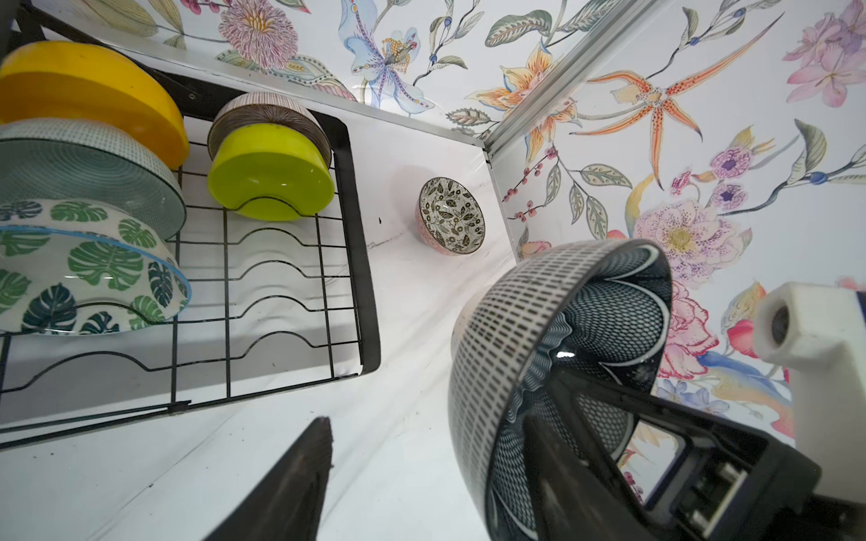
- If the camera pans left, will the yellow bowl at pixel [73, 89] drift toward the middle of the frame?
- Yes
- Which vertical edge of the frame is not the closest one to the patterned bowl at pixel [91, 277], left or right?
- Right
